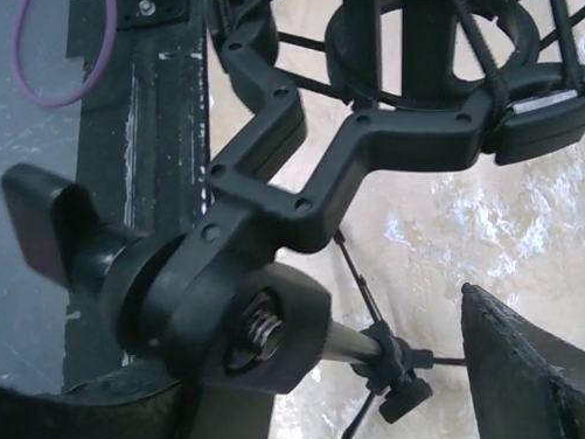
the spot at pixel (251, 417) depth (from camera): 11.2 centimeters.
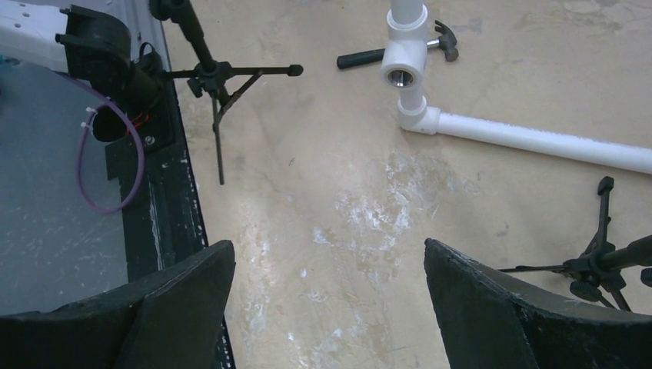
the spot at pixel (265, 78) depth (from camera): 51.3 centimeters.
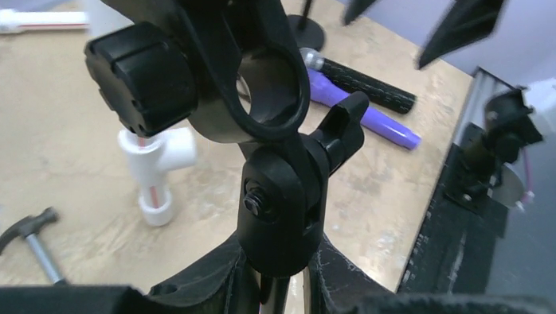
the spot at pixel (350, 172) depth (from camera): 53.1 centimeters.
